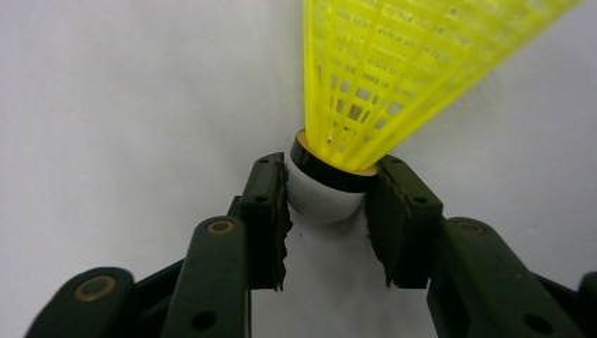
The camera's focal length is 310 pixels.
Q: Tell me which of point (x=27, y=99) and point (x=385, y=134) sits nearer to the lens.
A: Point (x=385, y=134)
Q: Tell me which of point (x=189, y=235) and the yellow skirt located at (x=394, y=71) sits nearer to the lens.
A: The yellow skirt located at (x=394, y=71)
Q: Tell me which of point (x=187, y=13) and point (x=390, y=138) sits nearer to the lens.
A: Point (x=390, y=138)
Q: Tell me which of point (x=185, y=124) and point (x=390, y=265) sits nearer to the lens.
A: Point (x=390, y=265)
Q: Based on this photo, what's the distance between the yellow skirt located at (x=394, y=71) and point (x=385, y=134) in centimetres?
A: ~1.5 centimeters
